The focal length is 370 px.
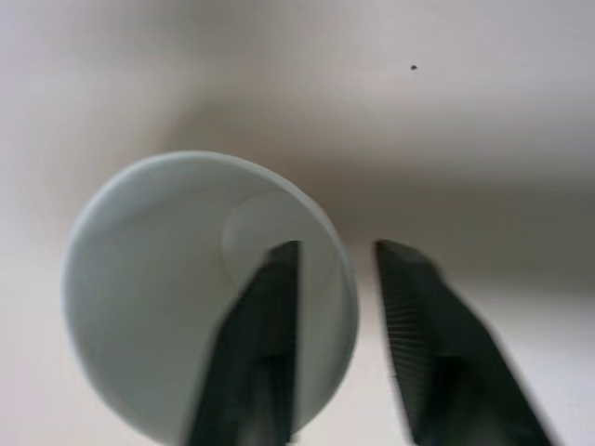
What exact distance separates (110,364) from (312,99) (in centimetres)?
12.3

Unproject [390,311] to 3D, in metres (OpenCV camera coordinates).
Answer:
(0.023, 0.022, 0.091)

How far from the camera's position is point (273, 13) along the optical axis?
154mm

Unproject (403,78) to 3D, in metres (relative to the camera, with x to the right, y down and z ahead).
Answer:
(0.043, -0.060, 0.150)

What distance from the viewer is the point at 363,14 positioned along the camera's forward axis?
149 mm

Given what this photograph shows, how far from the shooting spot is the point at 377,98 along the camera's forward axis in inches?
6.00

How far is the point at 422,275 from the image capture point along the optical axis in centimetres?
7.9

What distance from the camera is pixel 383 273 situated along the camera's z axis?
9.6 centimetres

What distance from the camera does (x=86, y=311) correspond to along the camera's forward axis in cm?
9.2

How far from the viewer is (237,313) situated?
72mm

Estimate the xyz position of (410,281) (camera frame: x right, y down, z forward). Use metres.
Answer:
(0.024, 0.012, 0.078)

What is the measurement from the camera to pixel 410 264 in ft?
0.27

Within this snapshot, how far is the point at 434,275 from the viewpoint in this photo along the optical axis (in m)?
0.08
